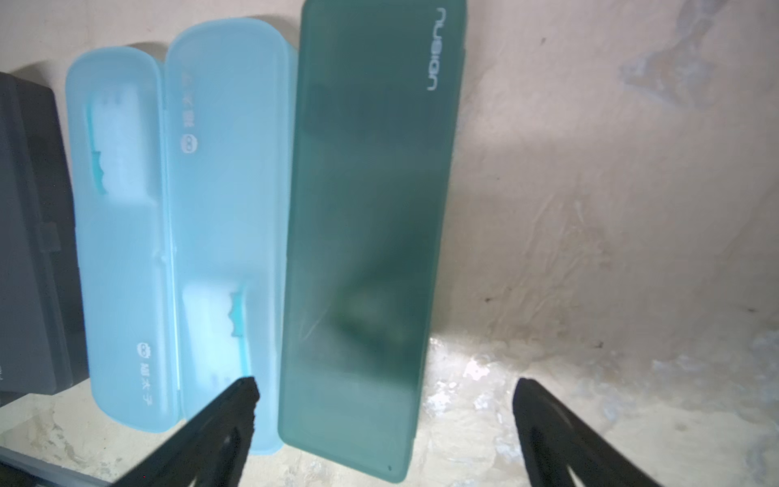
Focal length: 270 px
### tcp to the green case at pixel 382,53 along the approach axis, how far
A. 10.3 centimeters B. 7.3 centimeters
B

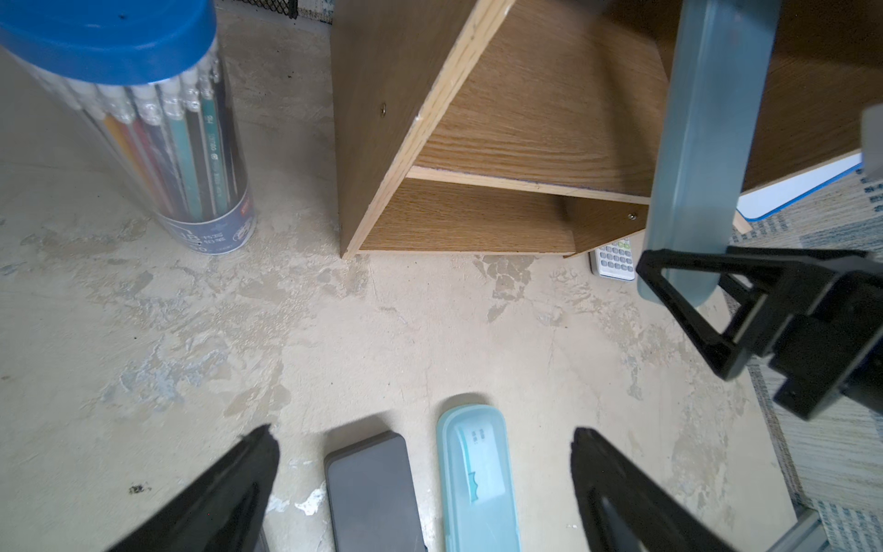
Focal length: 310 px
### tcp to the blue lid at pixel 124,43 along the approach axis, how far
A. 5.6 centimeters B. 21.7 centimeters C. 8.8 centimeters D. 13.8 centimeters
A

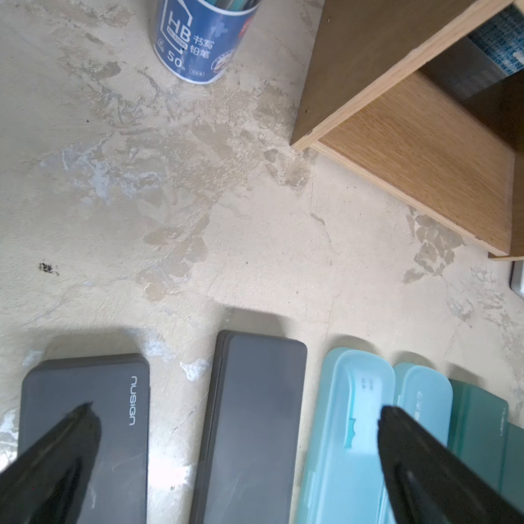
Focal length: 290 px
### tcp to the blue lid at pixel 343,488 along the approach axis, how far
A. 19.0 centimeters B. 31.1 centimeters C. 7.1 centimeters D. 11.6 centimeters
C

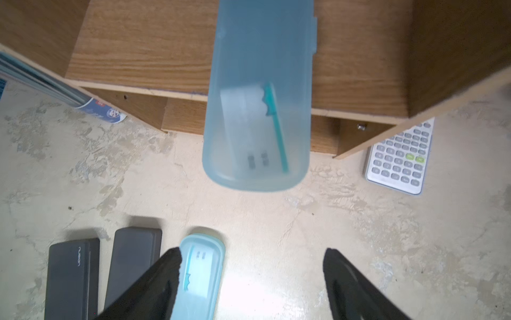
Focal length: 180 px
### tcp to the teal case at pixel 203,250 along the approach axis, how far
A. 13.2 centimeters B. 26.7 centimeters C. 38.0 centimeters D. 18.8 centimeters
A

